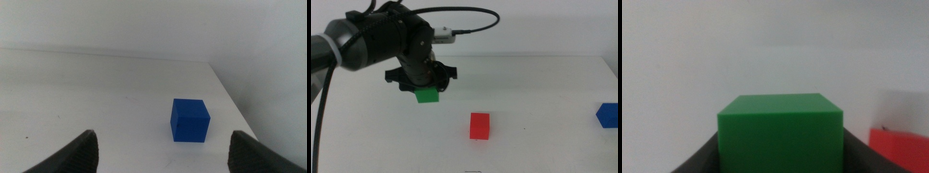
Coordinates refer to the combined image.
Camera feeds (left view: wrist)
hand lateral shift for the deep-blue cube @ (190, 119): Right by 5 cm
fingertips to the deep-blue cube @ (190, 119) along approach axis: 19 cm
